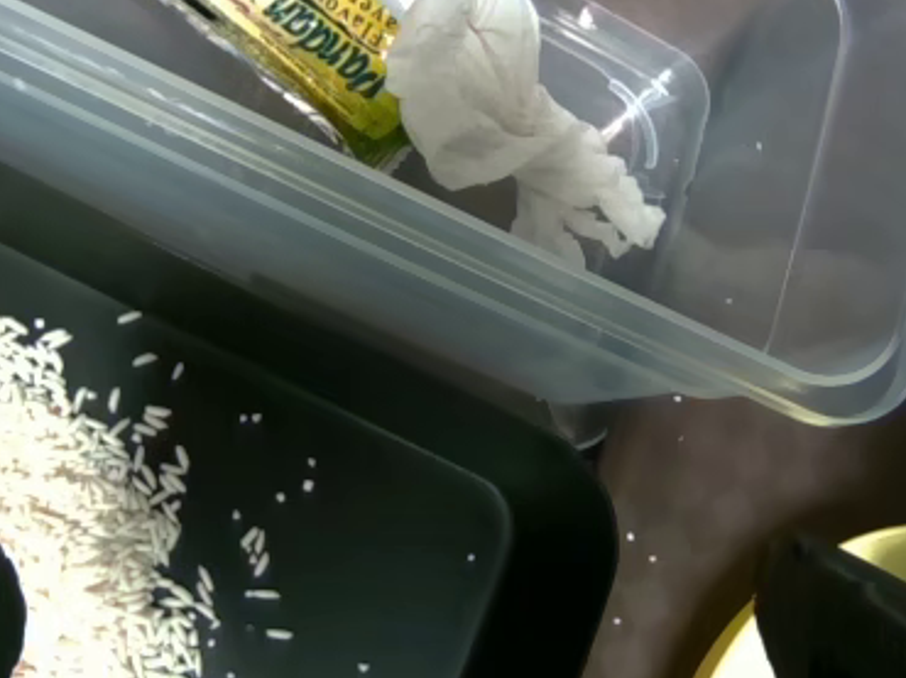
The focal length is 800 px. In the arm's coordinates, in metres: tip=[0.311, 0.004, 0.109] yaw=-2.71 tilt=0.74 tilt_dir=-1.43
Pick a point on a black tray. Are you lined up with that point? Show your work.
Black tray: pixel (444, 547)
Going straight down, the gripper lands at: (262, 539)
Gap right in the picture ≈ 0.049 m
Gap up in the picture ≈ -0.002 m
Picture right, in the arm's axes = (cos(yaw), sin(yaw)) = (cos(-2.71), sin(-2.71)) = (-0.908, -0.418)
Picture up, in the arm's axes = (-sin(yaw), cos(yaw)) = (0.418, -0.908)
Move = gap right × picture right + gap up × picture up = 0.049 × (-0.908, -0.418) + (-0.002) × (0.418, -0.908) = (-0.045, -0.019) m
Target = tip + move = (0.311, 0.004) + (-0.045, -0.019) = (0.266, -0.015) m
Distance to move = √((-0.045)² + (-0.019)²) = 0.049 m
Lined up (within 0.02 m)? 0.049 ≥ 0.02, so no
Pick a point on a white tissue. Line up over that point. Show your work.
White tissue: pixel (488, 128)
Going straight down, the gripper lands at: (262, 539)
Gap right in the picture ≈ 0.044 m
Gap up in the picture ≈ 0.098 m
Picture right, in the arm's axes = (cos(yaw), sin(yaw)) = (cos(-2.71), sin(-2.71)) = (-0.908, -0.418)
Picture up, in the arm's axes = (-sin(yaw), cos(yaw)) = (0.418, -0.908)
Move = gap right × picture right + gap up × picture up = 0.044 × (-0.908, -0.418) + 0.098 × (0.418, -0.908) = (0.001, -0.107) m
Target = tip + move = (0.311, 0.004) + (0.001, -0.107) = (0.312, -0.103) m
Distance to move = √(0.001² + (-0.107)²) = 0.107 m
Lined up before the move (within 0.02 m)? 0.107 ≥ 0.02, so no
